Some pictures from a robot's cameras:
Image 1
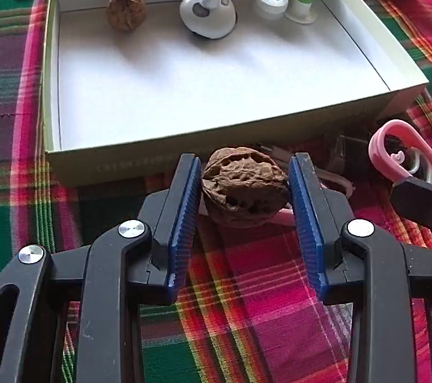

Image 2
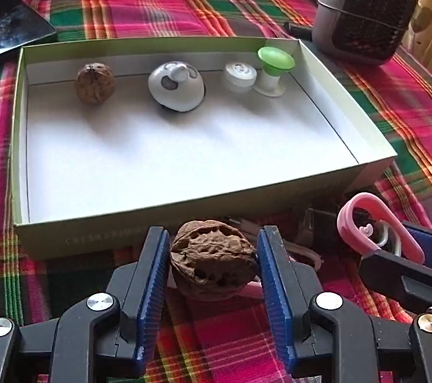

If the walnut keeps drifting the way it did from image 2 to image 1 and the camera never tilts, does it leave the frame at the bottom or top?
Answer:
top
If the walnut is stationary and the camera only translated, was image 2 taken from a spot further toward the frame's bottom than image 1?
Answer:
no
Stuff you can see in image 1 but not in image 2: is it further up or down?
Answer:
down
